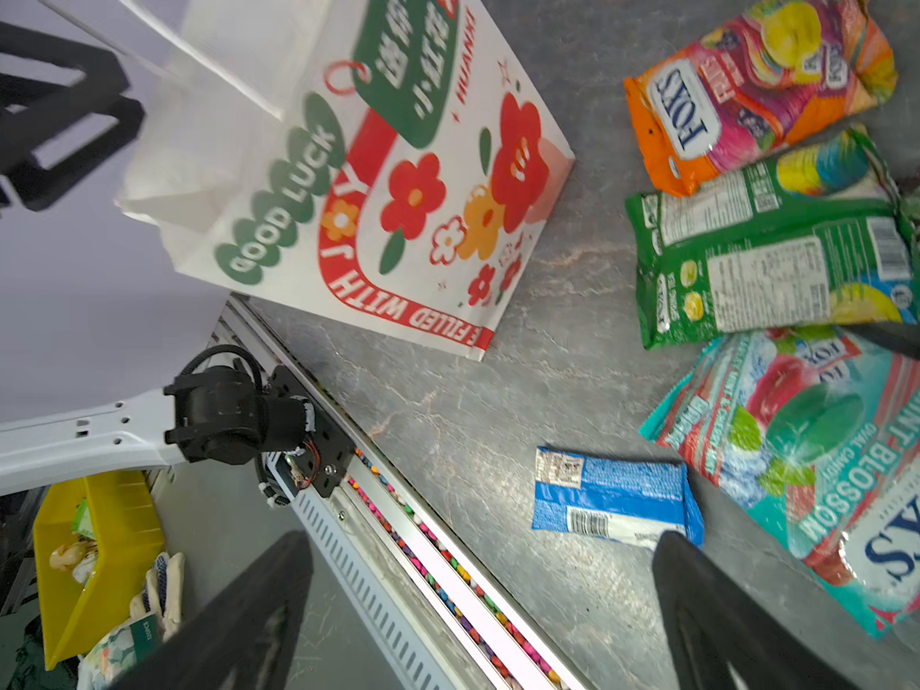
If the gripper drifted off the green packet at (787,248) and ended up over the blue bar wrapper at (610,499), which way did it drift, left or right?

left

Which half of the picture (left or right) would you mask so that the blue bar wrapper stays visible?

left

If a crop mistakenly cut the green packet at (787,248) out of the photo, which half was removed, right or left?

right

A graduated filter darkens the photo progressively toward its bottom edge. Which of the blue bar wrapper or the green packet at (787,248) gets darkened more?

the blue bar wrapper

